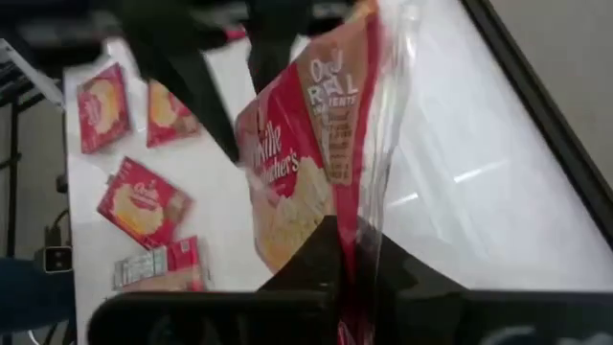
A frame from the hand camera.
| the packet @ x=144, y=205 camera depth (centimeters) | 48.9 |
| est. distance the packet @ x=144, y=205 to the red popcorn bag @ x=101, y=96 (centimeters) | 25.3 |
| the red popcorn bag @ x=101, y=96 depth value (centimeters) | 57.9 |
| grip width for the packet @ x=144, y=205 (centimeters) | 10.2 |
